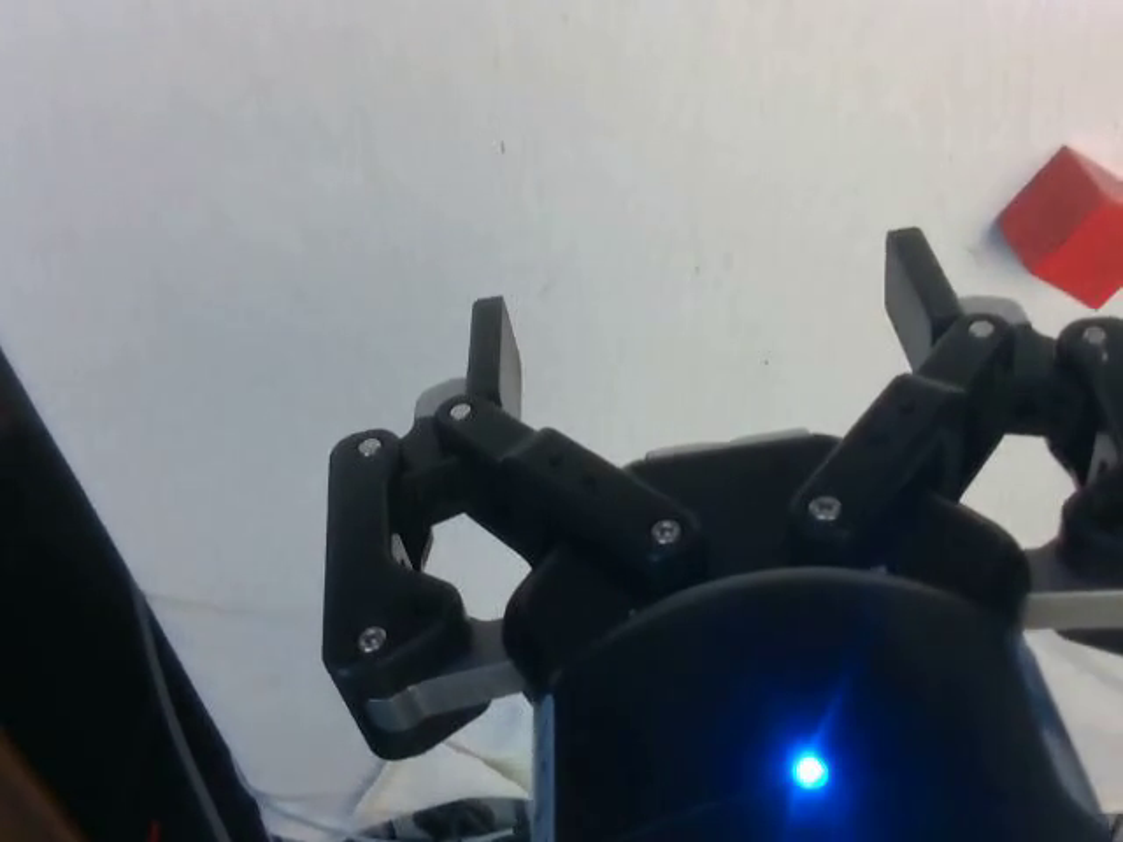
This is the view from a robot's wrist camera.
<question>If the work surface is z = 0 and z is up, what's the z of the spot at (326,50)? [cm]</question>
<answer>0.0 centimetres</answer>
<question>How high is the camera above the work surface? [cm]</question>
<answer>48.2 centimetres</answer>
